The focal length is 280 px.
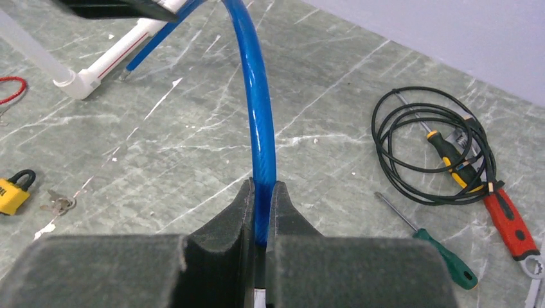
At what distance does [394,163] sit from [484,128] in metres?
0.168

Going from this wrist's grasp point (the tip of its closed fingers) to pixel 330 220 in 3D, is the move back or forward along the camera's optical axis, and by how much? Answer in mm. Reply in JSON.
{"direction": "forward", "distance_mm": 246}

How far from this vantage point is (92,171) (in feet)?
1.400

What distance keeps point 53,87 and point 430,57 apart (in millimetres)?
675

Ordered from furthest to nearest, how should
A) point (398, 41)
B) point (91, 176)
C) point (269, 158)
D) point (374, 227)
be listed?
1. point (398, 41)
2. point (91, 176)
3. point (374, 227)
4. point (269, 158)

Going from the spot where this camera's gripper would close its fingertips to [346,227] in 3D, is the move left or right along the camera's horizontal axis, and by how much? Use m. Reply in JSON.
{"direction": "right", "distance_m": 0.102}

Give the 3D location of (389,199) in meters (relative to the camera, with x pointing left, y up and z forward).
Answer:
(-0.163, -0.068, 0.405)

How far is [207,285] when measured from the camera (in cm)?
4.4

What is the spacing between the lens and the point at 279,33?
527mm

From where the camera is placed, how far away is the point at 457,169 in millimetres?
383

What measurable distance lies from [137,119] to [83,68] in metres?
0.159

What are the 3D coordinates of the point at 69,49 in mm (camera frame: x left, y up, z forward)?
(393, 196, 520)

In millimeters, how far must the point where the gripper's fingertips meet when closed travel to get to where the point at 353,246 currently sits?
117

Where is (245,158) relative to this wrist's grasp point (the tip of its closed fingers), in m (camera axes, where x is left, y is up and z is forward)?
(0.044, 0.009, 0.282)

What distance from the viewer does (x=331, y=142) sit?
0.440 m

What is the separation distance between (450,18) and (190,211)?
49.7 centimetres

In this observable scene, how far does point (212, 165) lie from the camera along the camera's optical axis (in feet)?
1.406

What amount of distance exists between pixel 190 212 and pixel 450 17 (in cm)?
49.8

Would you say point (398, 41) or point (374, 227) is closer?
point (374, 227)

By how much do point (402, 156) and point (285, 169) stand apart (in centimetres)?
18.1

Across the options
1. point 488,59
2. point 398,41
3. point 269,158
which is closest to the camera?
point 269,158

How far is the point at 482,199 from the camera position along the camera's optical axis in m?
0.402

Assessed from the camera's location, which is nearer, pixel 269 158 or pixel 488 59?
pixel 269 158

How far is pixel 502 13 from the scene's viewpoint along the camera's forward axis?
39.1 cm

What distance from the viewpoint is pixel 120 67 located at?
501 mm

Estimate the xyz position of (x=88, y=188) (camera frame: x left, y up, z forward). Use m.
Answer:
(0.286, -0.054, 0.417)

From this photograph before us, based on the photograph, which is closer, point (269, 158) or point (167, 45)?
point (269, 158)
